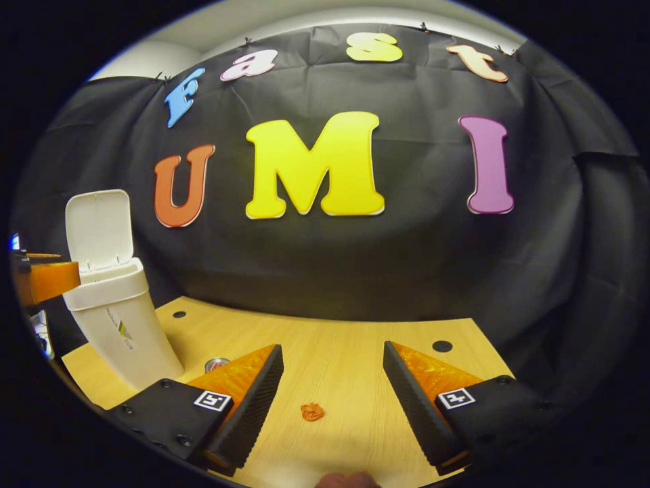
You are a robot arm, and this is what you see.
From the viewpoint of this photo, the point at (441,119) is 0.40 metres away.
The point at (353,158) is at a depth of 0.46 metres.
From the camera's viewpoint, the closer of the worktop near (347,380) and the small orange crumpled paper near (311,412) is the small orange crumpled paper.
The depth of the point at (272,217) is 0.53 metres.
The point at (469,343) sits 0.42 metres from the camera.
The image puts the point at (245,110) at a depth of 0.51 metres.
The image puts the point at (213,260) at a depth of 0.60 metres.
